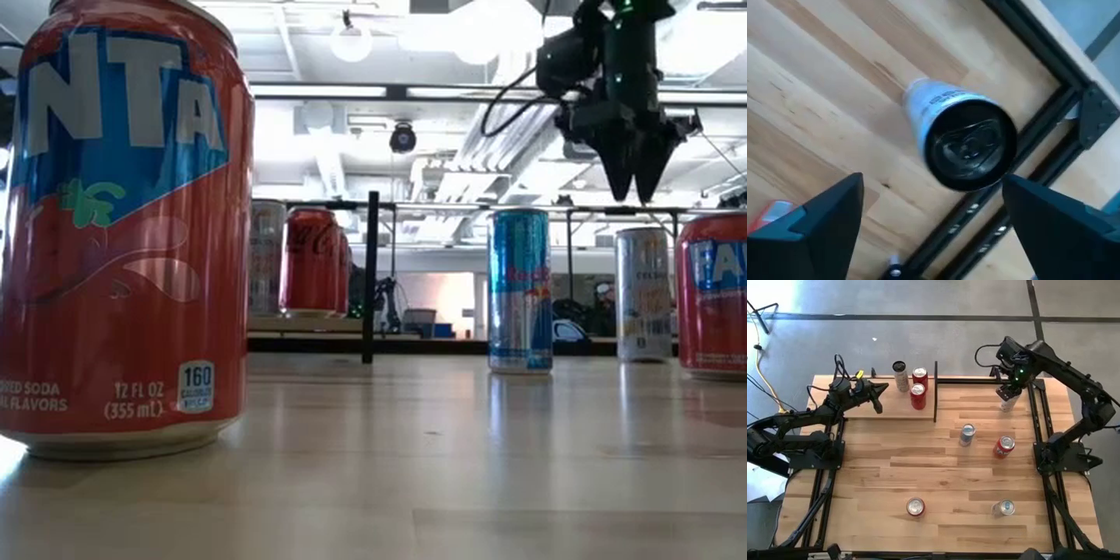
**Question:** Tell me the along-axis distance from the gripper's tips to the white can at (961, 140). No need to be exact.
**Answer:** about 4 cm

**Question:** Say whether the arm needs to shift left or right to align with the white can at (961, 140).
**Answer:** right

